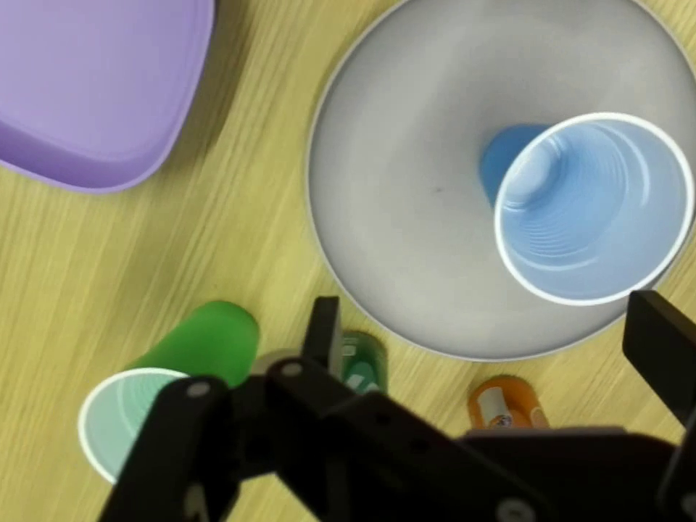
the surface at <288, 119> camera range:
35 cm.
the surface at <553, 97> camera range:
33 cm.
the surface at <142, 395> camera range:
33 cm.
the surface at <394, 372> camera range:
41 cm.
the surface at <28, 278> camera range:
40 cm.
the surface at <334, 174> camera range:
36 cm.
